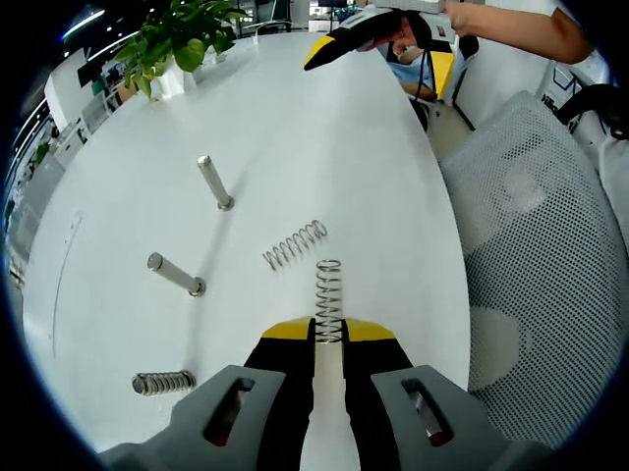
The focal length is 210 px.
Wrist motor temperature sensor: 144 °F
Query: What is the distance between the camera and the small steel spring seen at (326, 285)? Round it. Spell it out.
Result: Fifteen centimetres.
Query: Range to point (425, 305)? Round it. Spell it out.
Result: Fourteen centimetres.
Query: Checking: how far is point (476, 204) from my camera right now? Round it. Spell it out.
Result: Eighteen centimetres.
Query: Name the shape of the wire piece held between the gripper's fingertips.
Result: A coil, or helix
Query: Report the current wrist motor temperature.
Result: The wrist motor temperature is 144 °F.
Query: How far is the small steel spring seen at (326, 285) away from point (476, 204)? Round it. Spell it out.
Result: Eighteen centimetres.
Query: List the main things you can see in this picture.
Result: There are metal springs, metal pins, a white table, a potted plant, a grey mesh chair, black and yellow gripper fingers and a person's arm.
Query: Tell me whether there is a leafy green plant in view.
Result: Yes, there is.
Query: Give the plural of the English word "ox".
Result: Oxen
